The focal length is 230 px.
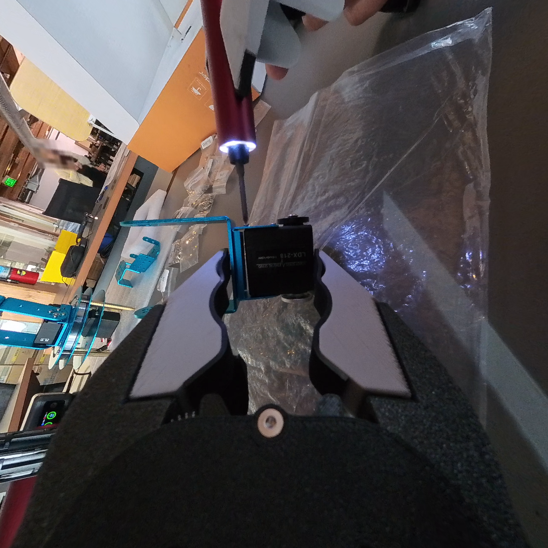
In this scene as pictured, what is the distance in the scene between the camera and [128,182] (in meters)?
1.14

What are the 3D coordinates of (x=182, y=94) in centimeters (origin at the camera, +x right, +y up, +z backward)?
(-12.4, 24.3, -31.1)

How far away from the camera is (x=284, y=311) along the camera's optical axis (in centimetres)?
16.5

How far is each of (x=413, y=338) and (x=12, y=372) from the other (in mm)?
4770

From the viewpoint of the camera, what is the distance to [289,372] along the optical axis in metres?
0.15

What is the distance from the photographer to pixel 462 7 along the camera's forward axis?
0.14 metres

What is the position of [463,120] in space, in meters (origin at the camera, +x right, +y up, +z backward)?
(0.100, 0.081, -0.121)

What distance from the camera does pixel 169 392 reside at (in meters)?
0.06

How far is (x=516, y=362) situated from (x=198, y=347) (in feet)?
0.37

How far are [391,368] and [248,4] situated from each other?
14.6 cm

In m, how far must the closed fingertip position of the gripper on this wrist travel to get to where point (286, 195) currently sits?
0.07

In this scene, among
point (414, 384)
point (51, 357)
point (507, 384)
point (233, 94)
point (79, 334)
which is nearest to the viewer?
point (414, 384)

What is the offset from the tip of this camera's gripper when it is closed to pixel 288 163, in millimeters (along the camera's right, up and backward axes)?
(13, 89, -62)

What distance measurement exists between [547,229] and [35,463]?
0.53 meters

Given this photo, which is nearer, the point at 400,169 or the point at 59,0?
the point at 400,169

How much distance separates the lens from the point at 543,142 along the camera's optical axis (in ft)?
0.32

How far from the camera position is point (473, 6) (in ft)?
0.45

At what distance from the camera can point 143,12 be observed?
0.44m

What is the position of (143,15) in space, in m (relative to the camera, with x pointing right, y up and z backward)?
(-0.252, 0.497, -0.442)

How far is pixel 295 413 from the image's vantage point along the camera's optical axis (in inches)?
5.36

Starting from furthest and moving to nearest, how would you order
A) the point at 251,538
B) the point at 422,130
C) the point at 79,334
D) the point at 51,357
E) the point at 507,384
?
1. the point at 51,357
2. the point at 79,334
3. the point at 422,130
4. the point at 507,384
5. the point at 251,538

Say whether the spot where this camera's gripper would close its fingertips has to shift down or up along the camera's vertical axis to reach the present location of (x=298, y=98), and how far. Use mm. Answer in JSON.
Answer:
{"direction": "up", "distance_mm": 166}

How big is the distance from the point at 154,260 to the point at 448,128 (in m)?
0.39

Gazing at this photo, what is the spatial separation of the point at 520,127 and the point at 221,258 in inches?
5.97

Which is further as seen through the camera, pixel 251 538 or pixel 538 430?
pixel 538 430

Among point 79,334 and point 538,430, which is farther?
point 79,334

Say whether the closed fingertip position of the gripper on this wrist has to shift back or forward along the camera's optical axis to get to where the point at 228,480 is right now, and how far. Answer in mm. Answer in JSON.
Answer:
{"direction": "back", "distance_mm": 110}
